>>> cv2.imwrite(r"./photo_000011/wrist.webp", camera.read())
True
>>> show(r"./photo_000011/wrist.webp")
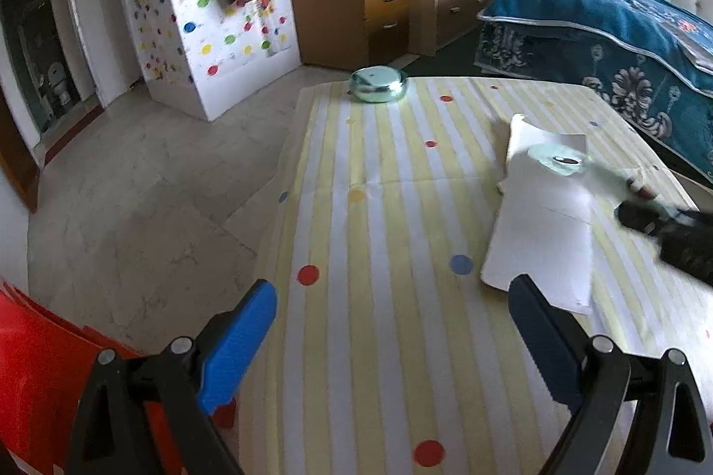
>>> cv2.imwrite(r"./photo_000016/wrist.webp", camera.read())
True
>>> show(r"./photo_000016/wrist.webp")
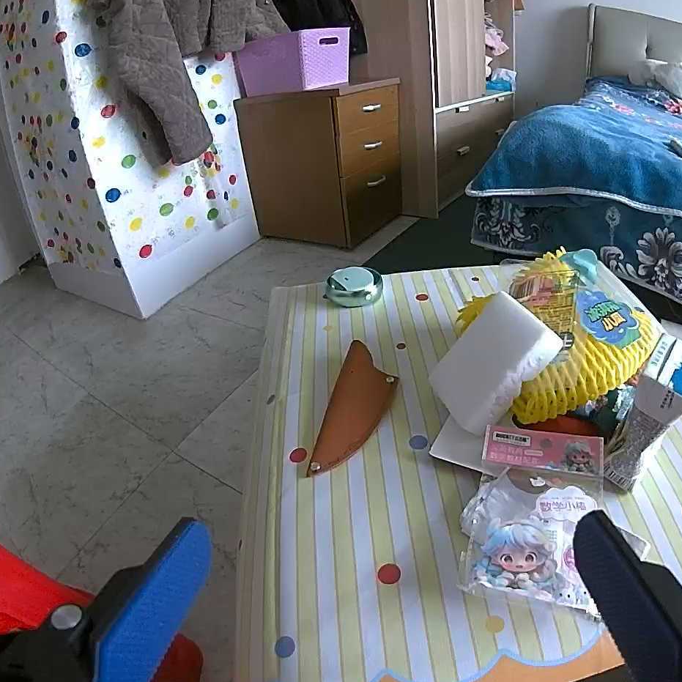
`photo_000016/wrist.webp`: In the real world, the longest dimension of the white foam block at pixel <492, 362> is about 10 cm.
